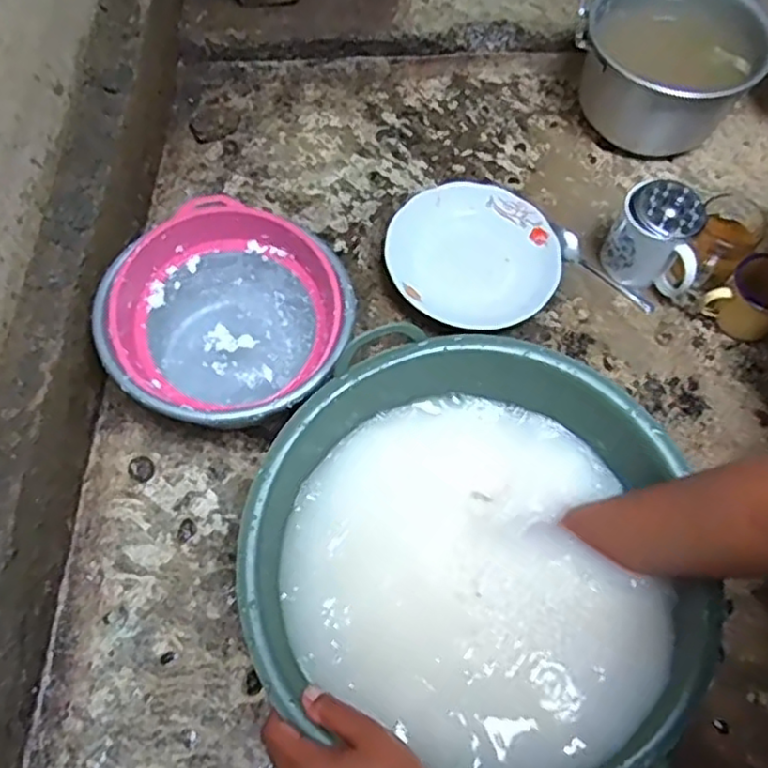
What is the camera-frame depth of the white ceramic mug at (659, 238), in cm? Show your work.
Opposite edges: (666, 179), (641, 291)
Actual span parallel to the image plane ~ 13.0 cm
Apparent span = sqrt((666 - 641)**2 + (291 - 179)**2) = 115 px
Focal length ~ 660 px
Distance from the camera = focal length * actual span / apparent span = 660 * 13.0 / 115 = 74.6 cm
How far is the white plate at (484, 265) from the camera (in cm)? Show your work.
Opposite edges: (383, 256), (562, 256)
Actual span parallel to the image plane ~ 20.7 cm
Apparent span = 562 - 383 = 179 px
Distance from the camera = focal length * actual span / apparent span = 660 * 20.7 / 179 = 76.3 cm
